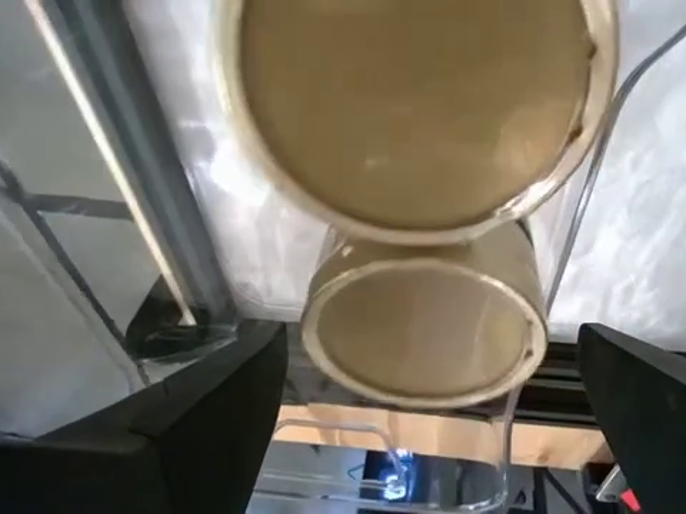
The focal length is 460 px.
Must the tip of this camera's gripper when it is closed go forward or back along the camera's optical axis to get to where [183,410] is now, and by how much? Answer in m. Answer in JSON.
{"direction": "back", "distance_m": 0.040}

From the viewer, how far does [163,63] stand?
193 mm

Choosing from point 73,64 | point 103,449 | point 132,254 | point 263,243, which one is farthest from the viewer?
point 132,254

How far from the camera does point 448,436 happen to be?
0.347m

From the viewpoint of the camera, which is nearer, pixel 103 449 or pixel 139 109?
pixel 103 449

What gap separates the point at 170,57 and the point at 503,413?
0.276 metres

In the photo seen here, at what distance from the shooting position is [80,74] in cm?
19.2

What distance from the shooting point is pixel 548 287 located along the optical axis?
23.8 cm

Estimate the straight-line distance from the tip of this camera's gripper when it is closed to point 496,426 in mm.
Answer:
249

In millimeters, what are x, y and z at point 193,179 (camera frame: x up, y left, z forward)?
(38, 71, 233)

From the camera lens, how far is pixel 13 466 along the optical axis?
1.64 inches

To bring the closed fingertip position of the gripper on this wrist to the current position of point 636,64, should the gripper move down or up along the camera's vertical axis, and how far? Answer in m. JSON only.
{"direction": "up", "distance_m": 0.090}

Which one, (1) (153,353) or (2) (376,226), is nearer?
(2) (376,226)

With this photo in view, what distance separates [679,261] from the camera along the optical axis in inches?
8.24

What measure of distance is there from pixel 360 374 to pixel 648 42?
0.491 feet

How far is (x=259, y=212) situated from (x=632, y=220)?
179 millimetres

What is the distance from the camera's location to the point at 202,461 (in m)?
0.071

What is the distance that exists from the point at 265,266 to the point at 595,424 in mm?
226

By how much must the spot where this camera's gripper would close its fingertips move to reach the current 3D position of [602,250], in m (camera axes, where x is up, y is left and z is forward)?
(0.023, -0.105, 0.107)

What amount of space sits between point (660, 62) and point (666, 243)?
0.296ft

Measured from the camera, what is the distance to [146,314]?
0.298 m

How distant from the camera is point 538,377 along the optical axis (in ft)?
0.883

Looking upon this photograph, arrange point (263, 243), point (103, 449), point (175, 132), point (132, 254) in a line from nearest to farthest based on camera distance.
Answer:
point (103, 449), point (175, 132), point (263, 243), point (132, 254)

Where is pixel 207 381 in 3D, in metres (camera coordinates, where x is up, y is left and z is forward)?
(-0.020, 0.022, 0.077)

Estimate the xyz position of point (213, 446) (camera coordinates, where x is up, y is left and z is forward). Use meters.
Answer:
(-0.030, 0.020, 0.074)

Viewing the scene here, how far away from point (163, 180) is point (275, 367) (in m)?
0.159

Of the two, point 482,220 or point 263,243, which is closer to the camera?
point 482,220
